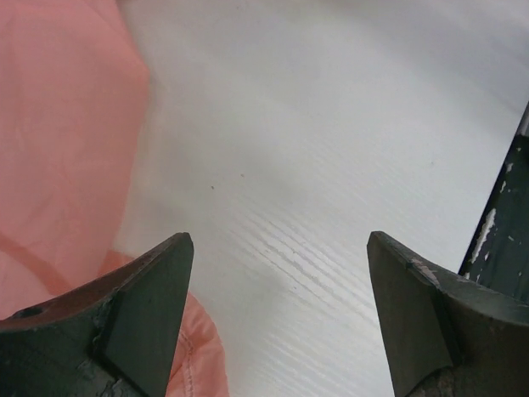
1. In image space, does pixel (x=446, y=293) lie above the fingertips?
no
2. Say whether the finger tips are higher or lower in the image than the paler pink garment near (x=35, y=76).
lower
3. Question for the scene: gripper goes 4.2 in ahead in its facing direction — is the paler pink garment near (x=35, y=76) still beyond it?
no
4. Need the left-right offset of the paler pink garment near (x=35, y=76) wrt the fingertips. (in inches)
left: 4.4 in
